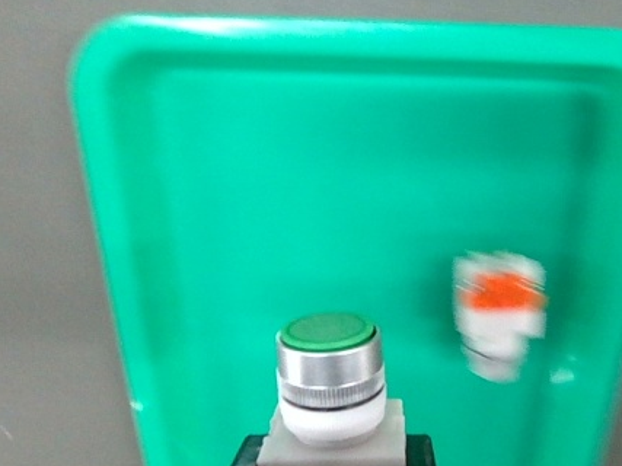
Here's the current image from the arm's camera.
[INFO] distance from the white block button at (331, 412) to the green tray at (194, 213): 18.9 cm.
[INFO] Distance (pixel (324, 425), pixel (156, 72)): 19.7 cm.
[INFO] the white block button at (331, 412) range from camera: 13.1 cm.
